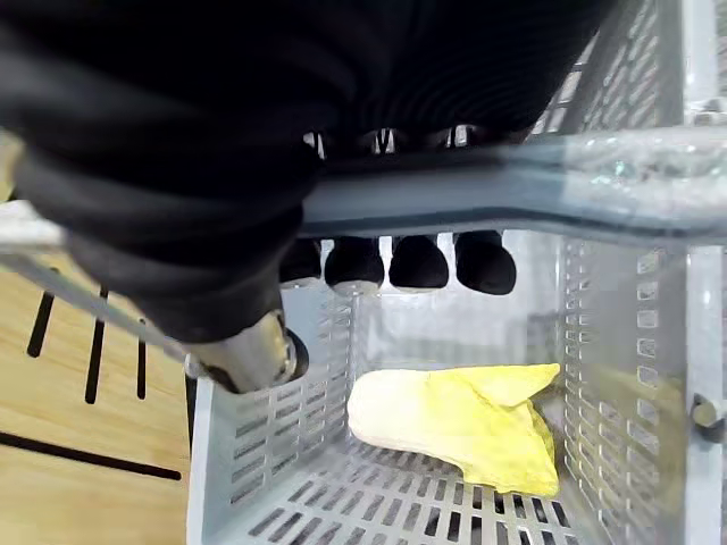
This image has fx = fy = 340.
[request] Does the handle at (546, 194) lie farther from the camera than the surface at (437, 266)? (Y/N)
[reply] N
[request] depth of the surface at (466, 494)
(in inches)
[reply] 10.4 in
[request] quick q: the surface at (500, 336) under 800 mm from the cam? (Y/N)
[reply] Y
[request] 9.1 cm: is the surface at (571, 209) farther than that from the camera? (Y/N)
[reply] N
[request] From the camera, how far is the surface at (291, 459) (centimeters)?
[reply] 27.9 cm
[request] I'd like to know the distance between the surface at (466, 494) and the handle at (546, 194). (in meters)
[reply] 0.274 m
